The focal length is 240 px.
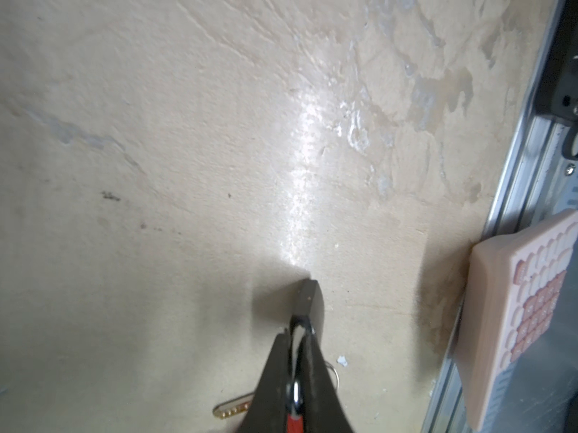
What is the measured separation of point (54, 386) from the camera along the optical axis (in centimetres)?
9.7

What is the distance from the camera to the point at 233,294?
0.114 m

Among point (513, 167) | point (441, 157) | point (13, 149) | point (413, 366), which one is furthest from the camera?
point (413, 366)

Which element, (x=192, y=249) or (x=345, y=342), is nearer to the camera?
(x=192, y=249)

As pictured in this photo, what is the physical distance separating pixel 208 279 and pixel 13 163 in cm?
7.1

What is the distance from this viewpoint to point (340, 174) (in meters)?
0.117

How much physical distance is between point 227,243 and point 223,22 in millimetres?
77

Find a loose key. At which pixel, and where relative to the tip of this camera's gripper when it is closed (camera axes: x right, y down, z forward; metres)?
(232,408), offset (-0.032, 0.046, 0.036)

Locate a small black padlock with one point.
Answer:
[311, 301]

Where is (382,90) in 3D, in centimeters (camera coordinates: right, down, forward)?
(4.4, -5.6, 11.3)

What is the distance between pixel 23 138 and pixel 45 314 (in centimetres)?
5.7

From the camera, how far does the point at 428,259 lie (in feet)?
0.526

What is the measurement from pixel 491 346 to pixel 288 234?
5.37 inches

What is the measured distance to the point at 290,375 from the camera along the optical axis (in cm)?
8.2

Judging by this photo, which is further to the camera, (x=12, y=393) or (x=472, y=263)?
(x=472, y=263)

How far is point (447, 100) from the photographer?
0.129 metres

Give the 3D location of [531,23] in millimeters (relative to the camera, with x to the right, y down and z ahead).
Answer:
(145, -107, 137)

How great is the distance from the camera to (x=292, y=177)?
0.108 metres

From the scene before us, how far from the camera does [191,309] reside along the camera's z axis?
109mm
